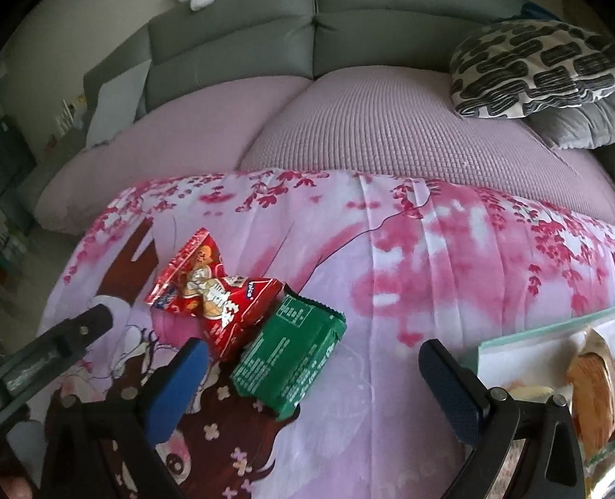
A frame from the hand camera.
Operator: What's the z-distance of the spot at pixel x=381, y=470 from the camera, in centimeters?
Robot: Roughly 10.4 cm from the viewpoint.
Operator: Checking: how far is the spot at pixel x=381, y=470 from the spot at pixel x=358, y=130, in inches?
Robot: Around 14.6 in, point to point.
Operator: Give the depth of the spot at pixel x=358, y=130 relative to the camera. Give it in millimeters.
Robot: Roughly 320 mm.
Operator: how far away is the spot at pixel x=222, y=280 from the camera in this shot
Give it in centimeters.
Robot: Approximately 16.6 cm.
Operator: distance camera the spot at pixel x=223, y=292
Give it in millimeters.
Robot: That's 161 mm.
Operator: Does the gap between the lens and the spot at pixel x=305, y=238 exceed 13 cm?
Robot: yes
